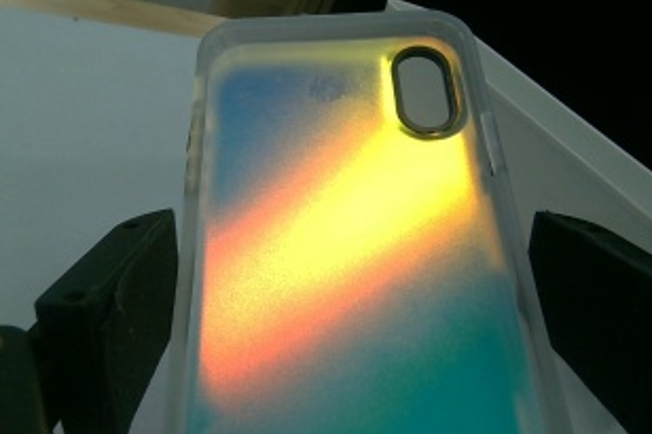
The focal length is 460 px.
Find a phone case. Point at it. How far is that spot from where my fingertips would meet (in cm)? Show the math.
Where the fingertips would meet: pixel (345, 241), depth ≈ 11.2 cm
Phone case: pixel (356, 382), depth ≈ 7.6 cm
Forward = object depth - fingertip depth = 7.6 - 11.2 = -3.6 cm
Right of the fingertips ≈ -0.1 cm
Down from the fingertips ≈ 2.3 cm
Distance = √(forward² + right² + down²) = √((-3.6)² + (-0.1)² + 2.3²) = 4.3 cm
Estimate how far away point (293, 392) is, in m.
0.075
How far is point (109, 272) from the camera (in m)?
0.071
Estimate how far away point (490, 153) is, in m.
0.096
